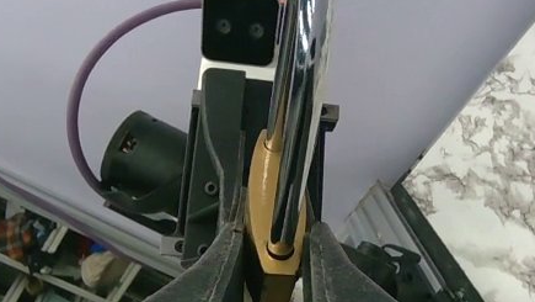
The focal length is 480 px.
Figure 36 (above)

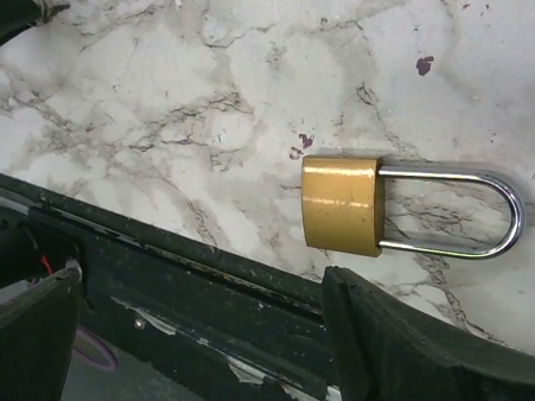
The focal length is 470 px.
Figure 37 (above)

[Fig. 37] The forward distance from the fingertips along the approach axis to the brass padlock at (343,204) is 9.1 cm.
